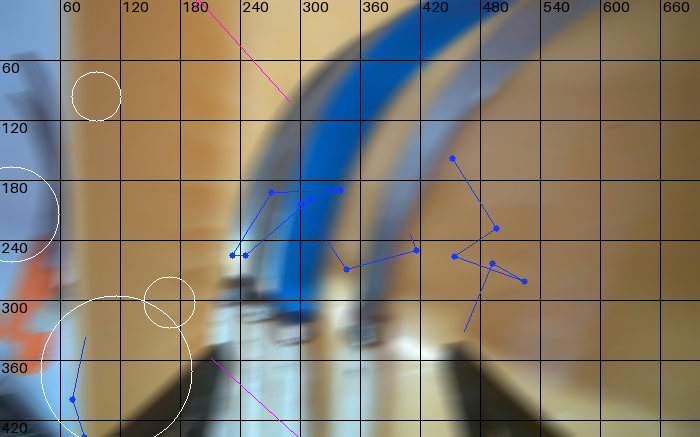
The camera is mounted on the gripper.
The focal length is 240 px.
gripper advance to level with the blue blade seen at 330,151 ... 5.3 cm
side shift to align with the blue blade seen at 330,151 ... 0.5 cm to the left
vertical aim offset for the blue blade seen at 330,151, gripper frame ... 6.3 cm up
